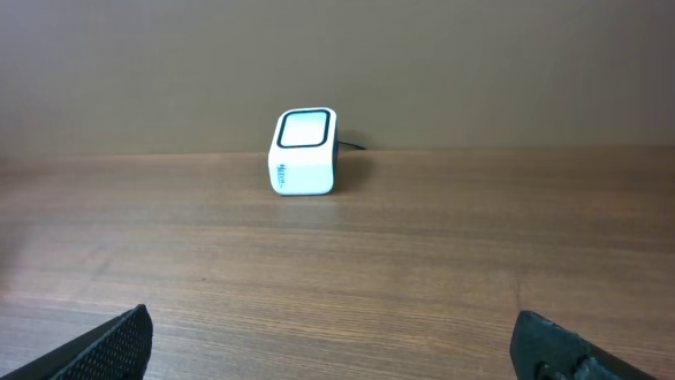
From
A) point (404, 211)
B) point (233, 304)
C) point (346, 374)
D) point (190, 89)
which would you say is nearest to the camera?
point (346, 374)

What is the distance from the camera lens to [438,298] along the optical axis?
338 mm

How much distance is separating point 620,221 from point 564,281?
129 millimetres

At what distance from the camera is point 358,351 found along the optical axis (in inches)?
11.71

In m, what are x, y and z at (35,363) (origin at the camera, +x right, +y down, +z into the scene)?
(-0.053, 0.030, 0.064)

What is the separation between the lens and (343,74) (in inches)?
22.97

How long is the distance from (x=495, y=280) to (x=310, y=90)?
0.404 meters

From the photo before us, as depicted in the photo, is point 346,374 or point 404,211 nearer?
point 346,374

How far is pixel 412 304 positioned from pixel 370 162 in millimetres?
299

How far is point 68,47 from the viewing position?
649 millimetres

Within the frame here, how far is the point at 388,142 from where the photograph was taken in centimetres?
62.7

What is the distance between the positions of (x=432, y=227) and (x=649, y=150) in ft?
1.214

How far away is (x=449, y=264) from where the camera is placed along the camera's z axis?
14.81 inches

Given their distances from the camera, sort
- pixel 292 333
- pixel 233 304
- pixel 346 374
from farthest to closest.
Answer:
1. pixel 233 304
2. pixel 292 333
3. pixel 346 374

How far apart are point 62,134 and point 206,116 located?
1.113ft

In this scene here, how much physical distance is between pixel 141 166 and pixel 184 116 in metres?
0.125

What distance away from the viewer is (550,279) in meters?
0.344

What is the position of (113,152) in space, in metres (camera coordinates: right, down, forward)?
(-0.457, -0.076, 0.751)

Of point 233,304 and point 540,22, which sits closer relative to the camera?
point 233,304

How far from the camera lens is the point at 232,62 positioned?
0.608m

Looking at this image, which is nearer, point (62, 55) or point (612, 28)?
point (612, 28)

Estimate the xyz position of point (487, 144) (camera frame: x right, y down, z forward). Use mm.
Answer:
(239, -72, 597)

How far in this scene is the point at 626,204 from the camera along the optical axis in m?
0.432
